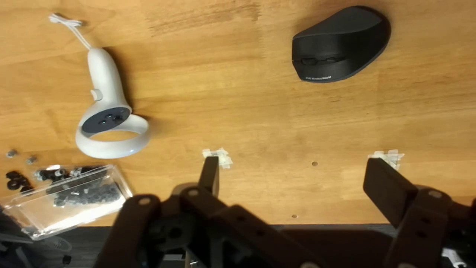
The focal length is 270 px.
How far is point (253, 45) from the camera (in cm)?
33.3
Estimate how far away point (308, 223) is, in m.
0.52
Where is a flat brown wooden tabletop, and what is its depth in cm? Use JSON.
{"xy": [241, 112], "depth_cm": 39.2}
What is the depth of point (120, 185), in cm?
51.6
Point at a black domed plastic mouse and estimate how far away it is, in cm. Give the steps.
Location: (340, 44)
Edge pixels: (327, 18), (357, 73)
Size in the image = √((357 − 327)² + (73 − 18)²) = 63 px
True size ≈ 6.8 cm
Distance from the camera = focal length × true size / size in the image = 270 × 6.8 / 63 = 29.1 cm
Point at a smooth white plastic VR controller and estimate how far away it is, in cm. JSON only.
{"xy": [106, 74], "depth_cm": 35.8}
